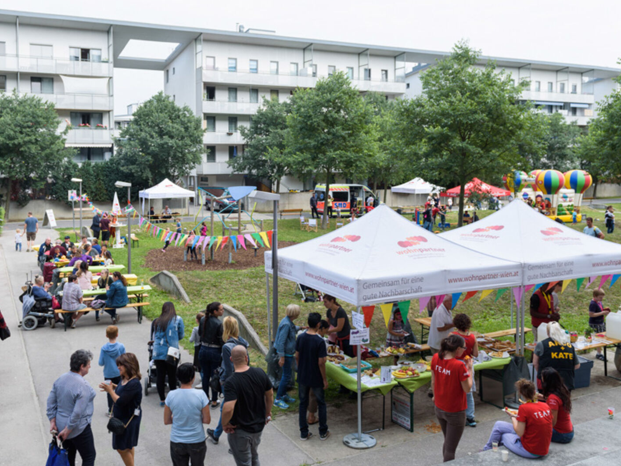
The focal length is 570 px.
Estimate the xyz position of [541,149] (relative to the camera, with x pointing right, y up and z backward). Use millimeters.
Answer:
(11375, 4094, -28886)

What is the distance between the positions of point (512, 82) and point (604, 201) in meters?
35.8

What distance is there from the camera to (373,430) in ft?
26.8

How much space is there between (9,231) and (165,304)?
2806 centimetres

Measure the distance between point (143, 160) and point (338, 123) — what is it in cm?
1783

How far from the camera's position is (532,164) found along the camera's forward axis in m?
52.1

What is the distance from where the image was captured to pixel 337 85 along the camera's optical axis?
3268 centimetres

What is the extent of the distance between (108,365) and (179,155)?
37742 mm

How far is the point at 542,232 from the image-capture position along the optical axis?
34.5 feet

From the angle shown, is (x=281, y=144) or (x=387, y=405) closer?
(x=387, y=405)

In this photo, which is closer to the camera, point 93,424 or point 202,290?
point 93,424

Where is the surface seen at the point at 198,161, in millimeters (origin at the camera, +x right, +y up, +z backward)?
(-9091, 5780, -45443)

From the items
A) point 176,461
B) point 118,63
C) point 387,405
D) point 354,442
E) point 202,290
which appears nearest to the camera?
point 176,461

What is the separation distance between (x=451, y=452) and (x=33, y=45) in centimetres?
4694

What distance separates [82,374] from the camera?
19.9 ft

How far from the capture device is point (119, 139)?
46726mm

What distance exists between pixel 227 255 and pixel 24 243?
37.1ft

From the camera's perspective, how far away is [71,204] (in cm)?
4257

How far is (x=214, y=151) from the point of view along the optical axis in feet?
171

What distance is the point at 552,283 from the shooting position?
424 inches

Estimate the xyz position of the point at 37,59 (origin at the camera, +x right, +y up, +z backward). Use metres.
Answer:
(-21.21, 13.48, -42.97)

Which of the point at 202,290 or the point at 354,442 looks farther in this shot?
the point at 202,290

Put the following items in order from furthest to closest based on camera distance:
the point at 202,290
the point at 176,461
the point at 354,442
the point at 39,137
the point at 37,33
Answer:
1. the point at 37,33
2. the point at 39,137
3. the point at 202,290
4. the point at 354,442
5. the point at 176,461
